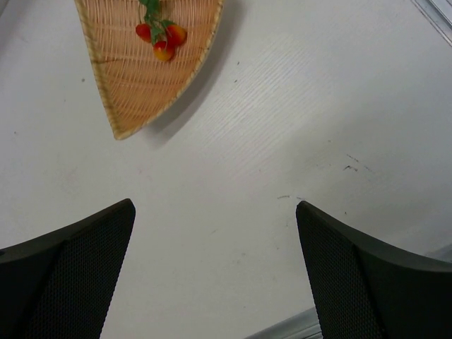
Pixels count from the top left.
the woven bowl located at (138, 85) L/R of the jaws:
Left
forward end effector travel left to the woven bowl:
26 centimeters
